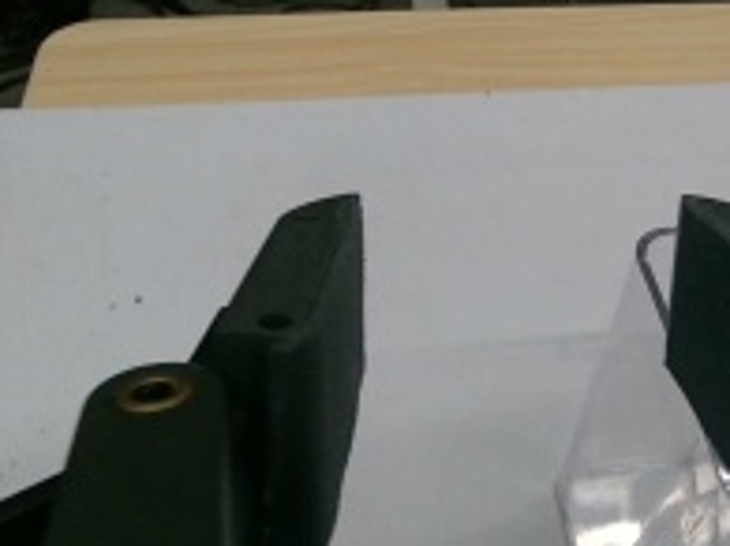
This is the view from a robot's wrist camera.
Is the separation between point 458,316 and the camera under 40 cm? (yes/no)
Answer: Yes
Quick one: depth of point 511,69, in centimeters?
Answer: About 39.1 cm
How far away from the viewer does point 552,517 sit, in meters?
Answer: About 0.227 m
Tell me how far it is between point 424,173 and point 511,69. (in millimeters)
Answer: About 105 mm
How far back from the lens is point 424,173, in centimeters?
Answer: About 32.0 cm
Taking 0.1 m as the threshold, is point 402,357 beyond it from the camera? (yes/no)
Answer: Yes
